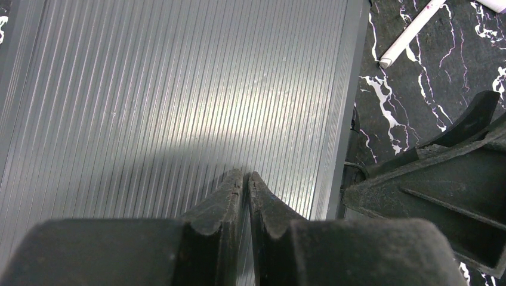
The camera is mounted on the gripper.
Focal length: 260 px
Centering the tool tip on the white stick at (406, 37) calls for a sideways translation of seventeen centimetres right.
Counting only the direction the gripper points, the white stick at (406, 37) is ahead of the jaw tips by eighteen centimetres.
